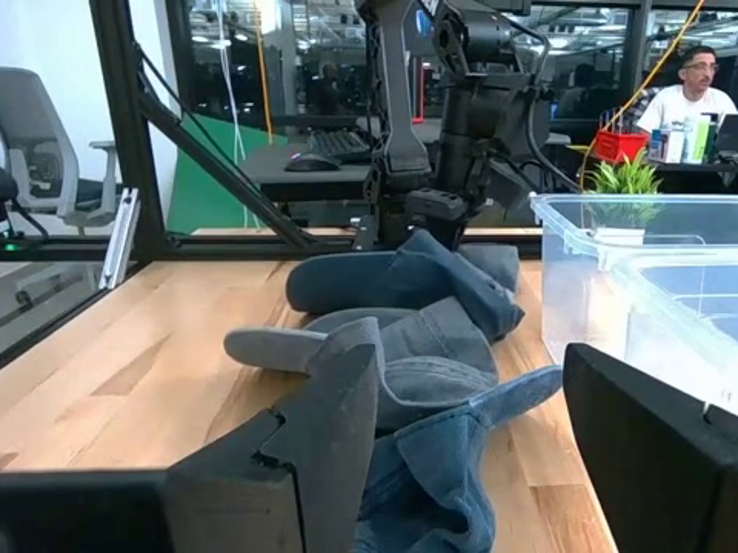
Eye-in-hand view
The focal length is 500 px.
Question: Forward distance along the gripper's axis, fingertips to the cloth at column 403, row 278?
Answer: About 35.6 centimeters along the axis.

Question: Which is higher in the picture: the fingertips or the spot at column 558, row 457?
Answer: In the picture, the fingertips appear higher than the spot at column 558, row 457.

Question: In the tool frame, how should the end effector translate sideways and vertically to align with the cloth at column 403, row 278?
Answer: Move the gripper 4.0 centimeters to the left and 11.6 centimeters down.

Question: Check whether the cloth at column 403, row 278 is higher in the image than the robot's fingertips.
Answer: Yes.

